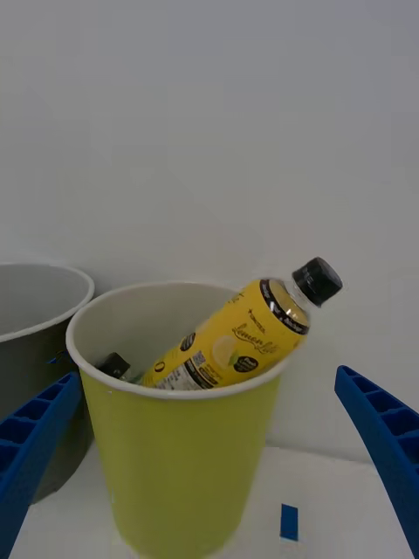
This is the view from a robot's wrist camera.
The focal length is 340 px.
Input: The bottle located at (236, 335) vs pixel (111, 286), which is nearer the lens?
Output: bottle located at (236, 335)
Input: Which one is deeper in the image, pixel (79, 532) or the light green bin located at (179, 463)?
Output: pixel (79, 532)
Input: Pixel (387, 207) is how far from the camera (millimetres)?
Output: 340
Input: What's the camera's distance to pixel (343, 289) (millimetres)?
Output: 378
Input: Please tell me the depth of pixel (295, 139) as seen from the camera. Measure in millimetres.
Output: 334
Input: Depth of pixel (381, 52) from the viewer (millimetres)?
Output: 298
